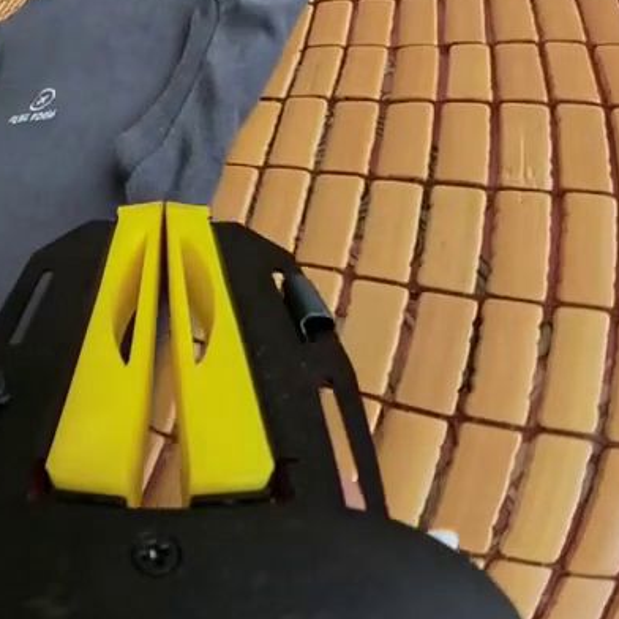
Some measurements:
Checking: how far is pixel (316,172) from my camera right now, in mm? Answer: 183 millimeters
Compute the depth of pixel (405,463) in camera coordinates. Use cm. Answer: 14.5 centimeters
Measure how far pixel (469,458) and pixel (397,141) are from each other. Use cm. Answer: 12.1 centimeters
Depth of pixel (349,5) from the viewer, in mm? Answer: 208 millimeters
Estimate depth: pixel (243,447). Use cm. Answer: 6.9 centimeters
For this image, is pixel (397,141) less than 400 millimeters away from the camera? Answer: Yes
